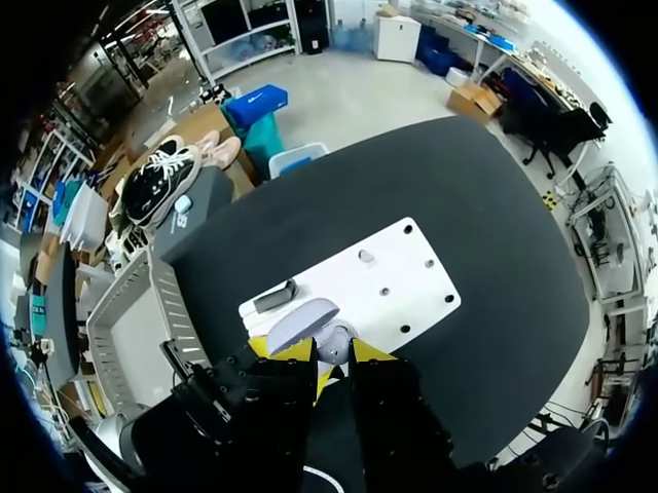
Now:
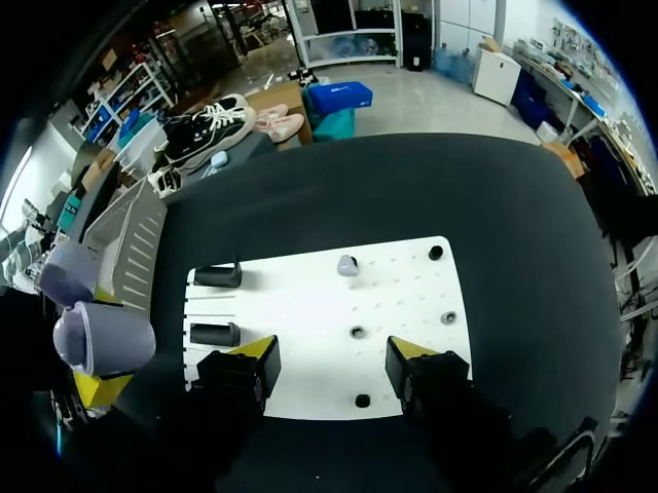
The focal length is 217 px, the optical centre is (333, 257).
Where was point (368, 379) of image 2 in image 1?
[401, 315]
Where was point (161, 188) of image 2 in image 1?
[130, 250]
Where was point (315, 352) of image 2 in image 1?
[366, 314]
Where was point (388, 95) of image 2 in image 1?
[295, 85]
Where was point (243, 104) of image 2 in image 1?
[183, 144]
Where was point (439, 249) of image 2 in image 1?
[409, 226]
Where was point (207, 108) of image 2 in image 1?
[150, 158]
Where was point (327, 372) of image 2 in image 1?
[379, 322]
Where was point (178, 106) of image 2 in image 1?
[98, 162]
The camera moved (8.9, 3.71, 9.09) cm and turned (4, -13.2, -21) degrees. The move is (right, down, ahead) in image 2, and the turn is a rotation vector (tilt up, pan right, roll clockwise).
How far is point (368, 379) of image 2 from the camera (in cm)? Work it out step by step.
Same point in image 1: (401, 315)
Lens distortion: too large to triangulate
Depth: about 16.0 cm
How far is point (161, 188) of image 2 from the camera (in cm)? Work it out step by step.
Same point in image 1: (130, 250)
Lens distortion: too large to triangulate
Depth: about 56.8 cm
